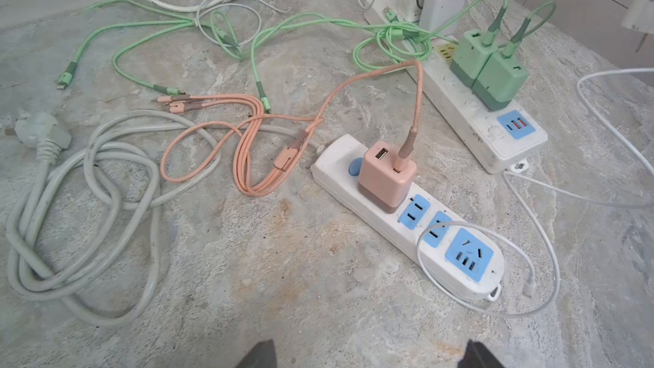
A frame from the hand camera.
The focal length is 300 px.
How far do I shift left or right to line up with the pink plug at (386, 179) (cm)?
Right by 1.2 cm
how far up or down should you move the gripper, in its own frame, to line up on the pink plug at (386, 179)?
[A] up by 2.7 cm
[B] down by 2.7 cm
[B]
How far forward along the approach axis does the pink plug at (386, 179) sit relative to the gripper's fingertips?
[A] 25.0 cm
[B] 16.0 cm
[B]
